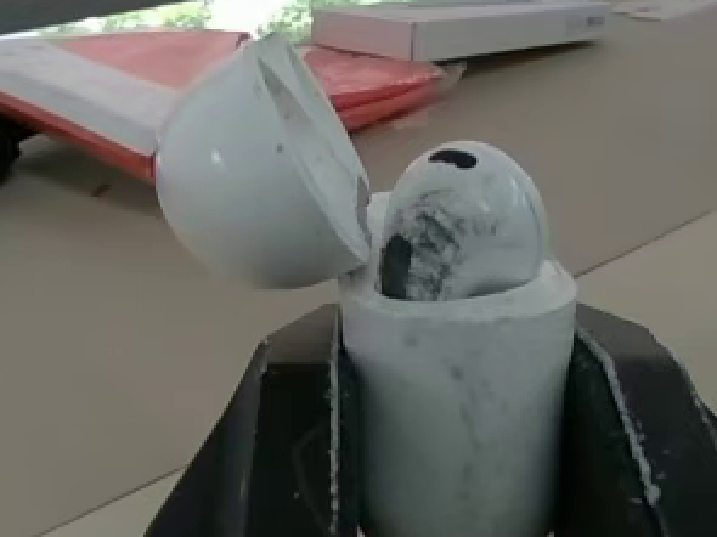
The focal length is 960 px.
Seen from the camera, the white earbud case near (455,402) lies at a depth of 77 mm.
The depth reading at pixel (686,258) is 330 mm.
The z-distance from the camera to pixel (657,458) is 68 mm.
